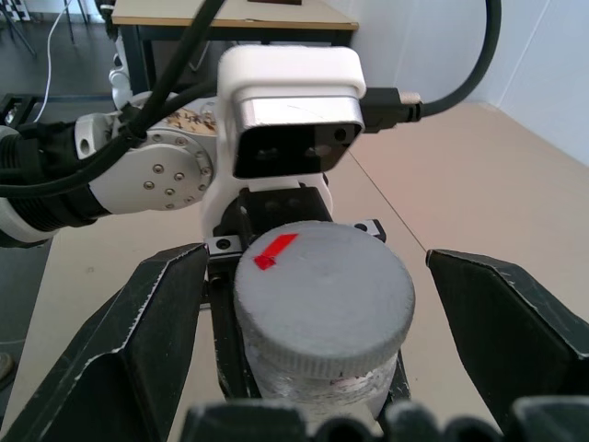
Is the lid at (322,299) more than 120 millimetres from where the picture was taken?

No

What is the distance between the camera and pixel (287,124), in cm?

10.3 centimetres

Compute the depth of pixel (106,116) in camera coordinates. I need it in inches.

8.0 inches

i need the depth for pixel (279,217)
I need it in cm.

14.3 centimetres

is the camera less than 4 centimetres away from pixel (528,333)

No

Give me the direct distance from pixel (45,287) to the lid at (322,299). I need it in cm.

32.5 centimetres

